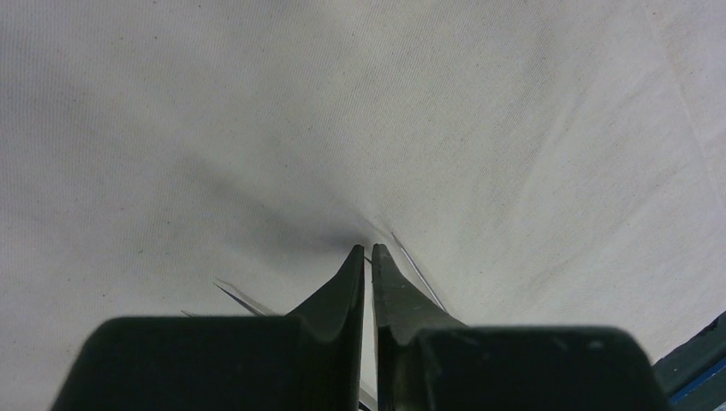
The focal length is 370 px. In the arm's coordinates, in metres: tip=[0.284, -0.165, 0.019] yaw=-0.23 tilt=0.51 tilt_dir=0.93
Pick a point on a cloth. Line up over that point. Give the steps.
Cloth: at (238, 134)
Spot straight below the gripper: (367, 248)
Offset right in the picture ≈ -0.044 m
Offset up in the picture ≈ 0.050 m
Picture right, in the arm's axes = (cos(yaw), sin(yaw)) = (cos(-0.23), sin(-0.23)) = (0.974, -0.228)
Picture up, in the arm's axes = (-sin(yaw), cos(yaw)) = (0.228, 0.974)
Move = offset right × picture right + offset up × picture up = -0.044 × (0.974, -0.228) + 0.050 × (0.228, 0.974) = (-0.031, 0.059) m
New position = tip + move = (0.284, -0.165) + (-0.031, 0.059) = (0.253, -0.106) m
Length of the move = √((-0.031)² + 0.059²) = 0.067 m
Lined up to begin with (within 0.02 m)? 0.067 ≥ 0.02, so no
